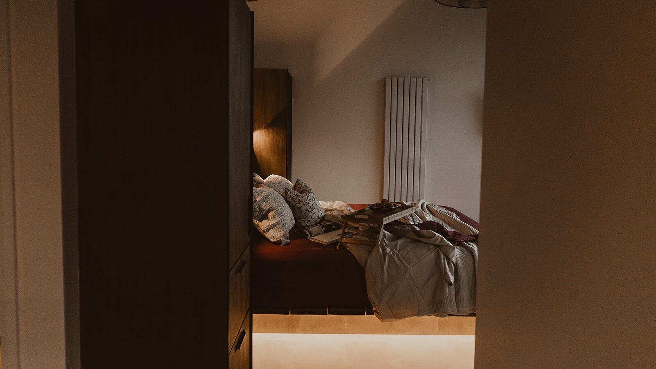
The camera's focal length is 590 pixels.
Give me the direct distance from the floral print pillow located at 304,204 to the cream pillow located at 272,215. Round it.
0.5 m
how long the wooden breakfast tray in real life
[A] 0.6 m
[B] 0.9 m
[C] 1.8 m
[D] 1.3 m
[A] 0.6 m
